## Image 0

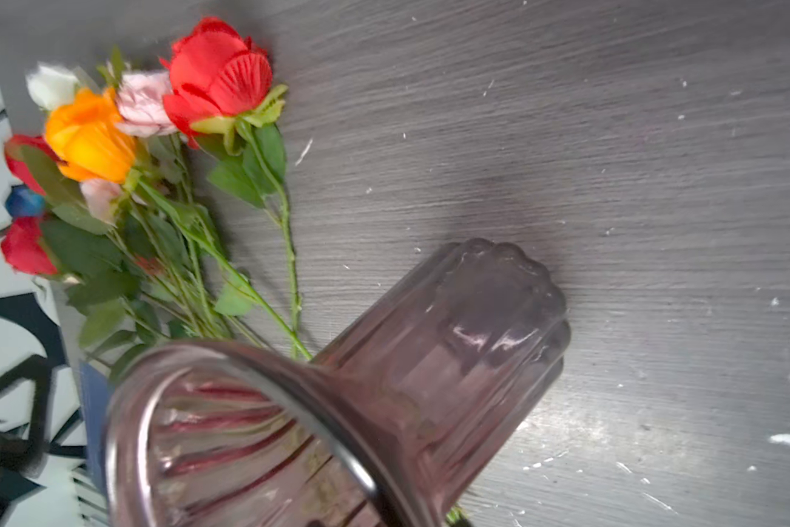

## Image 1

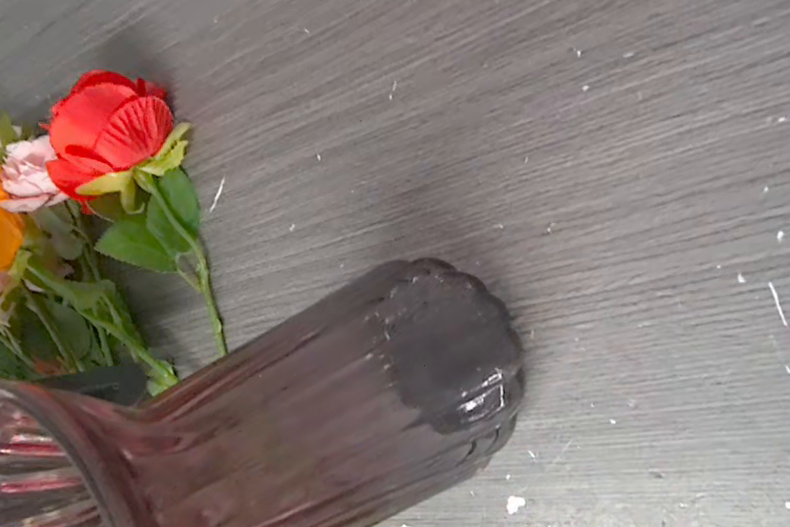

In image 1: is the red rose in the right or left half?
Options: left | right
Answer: left
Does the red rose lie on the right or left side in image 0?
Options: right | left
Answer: left
